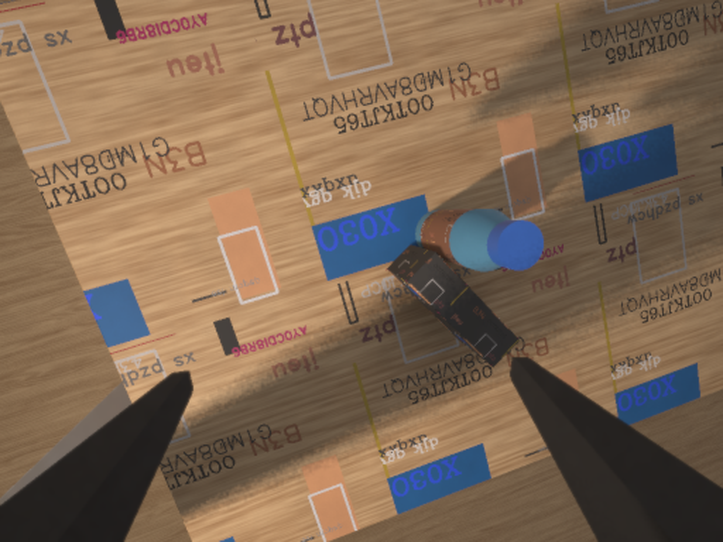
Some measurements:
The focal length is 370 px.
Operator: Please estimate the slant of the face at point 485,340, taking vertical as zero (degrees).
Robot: 90 degrees
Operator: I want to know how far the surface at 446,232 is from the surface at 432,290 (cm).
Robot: 4.6 centimetres
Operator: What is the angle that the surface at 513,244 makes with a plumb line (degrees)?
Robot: 90 degrees
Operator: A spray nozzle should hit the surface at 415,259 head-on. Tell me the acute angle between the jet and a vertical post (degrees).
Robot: 90 degrees
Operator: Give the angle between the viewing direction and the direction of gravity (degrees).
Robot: 13 degrees
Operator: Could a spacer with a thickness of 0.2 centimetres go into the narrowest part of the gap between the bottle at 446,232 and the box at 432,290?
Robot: Yep
